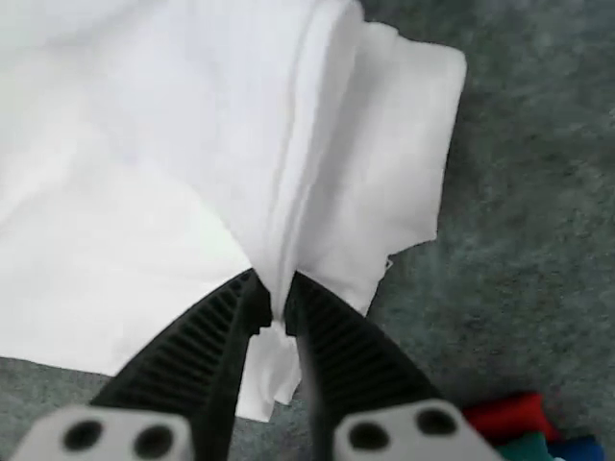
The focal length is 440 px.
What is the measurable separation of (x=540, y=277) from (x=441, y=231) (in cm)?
4.4

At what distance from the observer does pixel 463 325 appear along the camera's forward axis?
0.602ft

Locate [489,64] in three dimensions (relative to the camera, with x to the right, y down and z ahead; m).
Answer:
(0.054, -0.046, 0.127)

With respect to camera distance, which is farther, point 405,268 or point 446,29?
point 405,268

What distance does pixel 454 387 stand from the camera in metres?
0.205

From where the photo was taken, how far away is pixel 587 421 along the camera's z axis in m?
0.211

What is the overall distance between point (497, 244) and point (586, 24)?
75mm

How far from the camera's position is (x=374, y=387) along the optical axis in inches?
3.44

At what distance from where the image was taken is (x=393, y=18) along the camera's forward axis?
122mm

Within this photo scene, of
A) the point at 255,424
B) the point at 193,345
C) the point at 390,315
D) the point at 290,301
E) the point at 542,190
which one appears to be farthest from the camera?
the point at 255,424

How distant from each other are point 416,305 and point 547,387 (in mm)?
79

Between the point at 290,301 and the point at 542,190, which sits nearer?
the point at 290,301

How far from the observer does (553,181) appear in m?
0.146

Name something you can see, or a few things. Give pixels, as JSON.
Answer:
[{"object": "white shirt", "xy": [135, 162]}]

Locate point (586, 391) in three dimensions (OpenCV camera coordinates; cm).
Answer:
(13.0, 7.7, 19.9)

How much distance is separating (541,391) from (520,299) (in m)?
0.060

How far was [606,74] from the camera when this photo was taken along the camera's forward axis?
0.126 meters

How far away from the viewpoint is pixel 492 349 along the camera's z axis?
0.622ft
